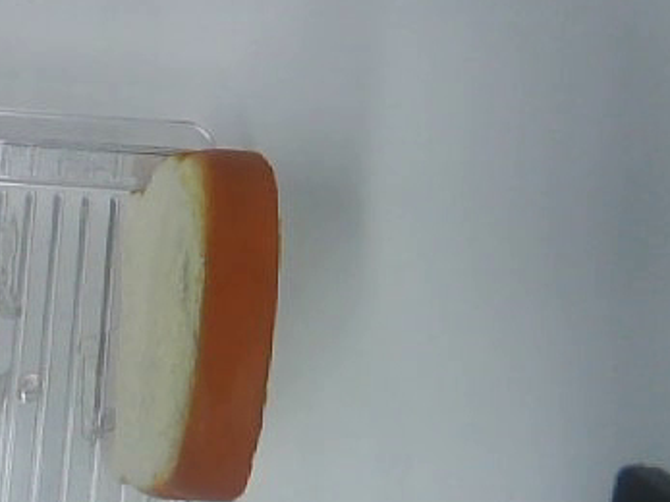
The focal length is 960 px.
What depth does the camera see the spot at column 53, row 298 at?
36.3 centimeters.
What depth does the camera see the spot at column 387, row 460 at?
37.3 centimeters.
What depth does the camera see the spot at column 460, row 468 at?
37.6 centimeters.
